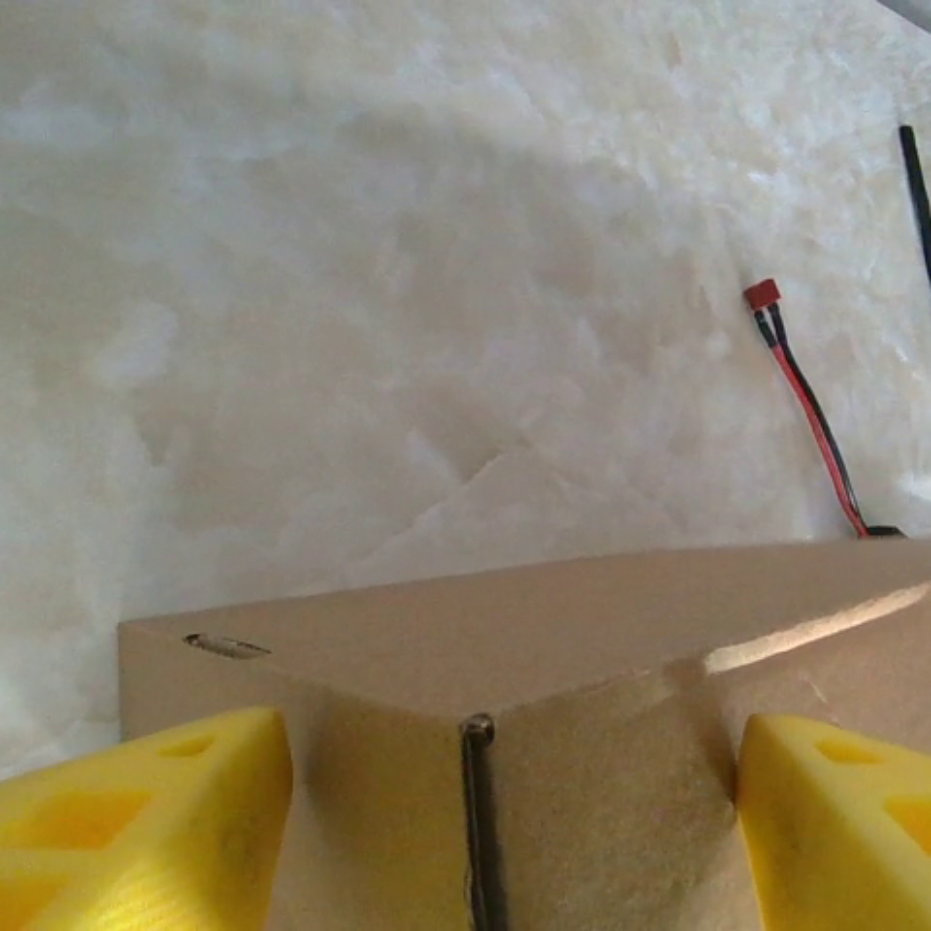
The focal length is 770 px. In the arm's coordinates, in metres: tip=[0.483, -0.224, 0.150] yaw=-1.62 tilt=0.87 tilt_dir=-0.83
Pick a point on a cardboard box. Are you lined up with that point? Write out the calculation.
Cardboard box: at (513, 736)
Going straight down, the gripper lands at: (513, 750)
Error right in the picture ≈ -0.013 m
Error up in the picture ≈ 0.006 m
Picture right, in the arm's axes = (cos(yaw), sin(yaw)) = (cos(-1.62), sin(-1.62)) = (-0.049, -0.999)
Picture up, in the arm's axes = (-sin(yaw), cos(yaw)) = (0.999, -0.049)
Move = error right × picture right + error up × picture up = -0.013 × (-0.049, -0.999) + 0.006 × (0.999, -0.049) = (0.007, 0.013) m
Target = tip + move = (0.483, -0.224) + (0.007, 0.013) = (0.490, -0.211) m
Distance to move = √(0.007² + 0.013²) = 0.015 m
Lined up (within 0.02 m)? 0.015 < 0.02, so yes
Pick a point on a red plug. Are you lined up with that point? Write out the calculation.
Red plug: at (763, 291)
Going straight down, the gripper lands at: (513, 750)
Error right in the picture ≈ 0.240 m
Error up in the picture ≈ 0.146 m
Picture right, in the arm's axes = (cos(yaw), sin(yaw)) = (cos(-1.62), sin(-1.62)) = (-0.049, -0.999)
Picture up, in the arm's axes = (-sin(yaw), cos(yaw)) = (0.999, -0.049)
Move = error right × picture right + error up × picture up = 0.240 × (-0.049, -0.999) + 0.146 × (0.999, -0.049) = (0.134, -0.247) m
Target = tip + move = (0.483, -0.224) + (0.134, -0.247) = (0.617, -0.471) m
Distance to move = √(0.134² + (-0.247)²) = 0.281 m
Lined up (within 0.02 m)? 0.281 ≥ 0.02, so no
